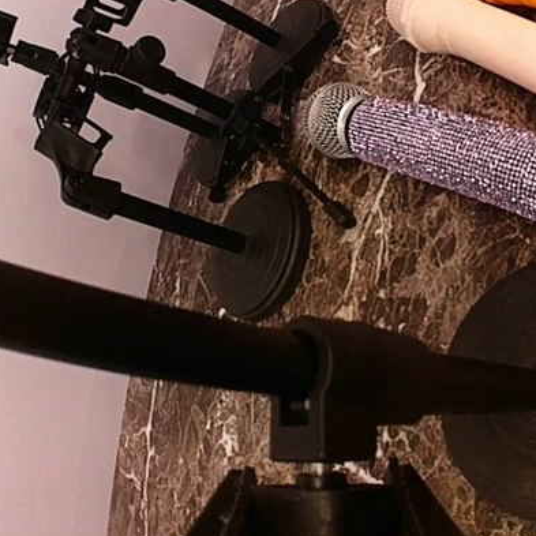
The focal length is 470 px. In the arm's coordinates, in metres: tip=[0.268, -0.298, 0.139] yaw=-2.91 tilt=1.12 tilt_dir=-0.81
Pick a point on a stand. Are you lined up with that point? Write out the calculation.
Stand: pixel (338, 379)
Spot straight below the gripper: (527, 456)
Error right in the image ≈ 0.021 m, after correcting for the viewing angle (in raw pixels, the point is left of the landing spot)
Error up in the image ≈ 0.020 m
Image right, in the arm's axes = (cos(yaw), sin(yaw)) = (cos(-2.91), sin(-2.91)) = (-0.973, -0.230)
Image up, in the arm's axes = (-sin(yaw), cos(yaw)) = (0.230, -0.973)
Move = error right × image right + error up × image up = 0.021 × (-0.973, -0.230) + 0.020 × (0.230, -0.973) = (-0.016, -0.024) m
Goal = tip + move = (0.268, -0.298) + (-0.016, -0.024) = (0.252, -0.322) m
Length of the move = √((-0.016)² + (-0.024)²) = 0.029 m
Lined up (within 0.02 m)? 0.029 ≥ 0.02, so no
